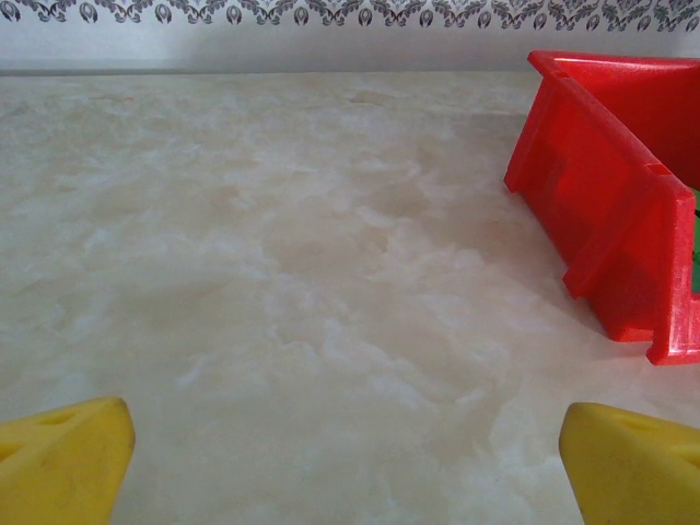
Q1. wrist camera: gripper needs up or down to point at the long bright red plastic tray seen at [606, 159]?
A1. Up

Q2. Looking down the gripper's axis, how far ahead of the tips is the long bright red plastic tray seen at [606, 159]?
A2. Around 5.2in

Q3. Measure the sideways offset of the long bright red plastic tray seen at [606, 159] from the jaws.
A3. Right 4.7in

